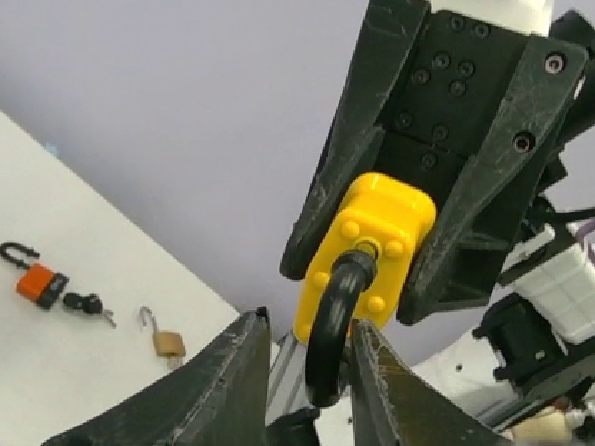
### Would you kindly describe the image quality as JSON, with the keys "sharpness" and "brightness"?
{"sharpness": "slightly soft", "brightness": "well lit"}

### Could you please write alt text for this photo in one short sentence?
Black robot grippers hold a yellow object with a curved black bar above a white surface with other items on it.

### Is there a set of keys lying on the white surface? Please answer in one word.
Yes

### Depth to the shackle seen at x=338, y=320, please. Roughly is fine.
Approx. 136 millimetres.

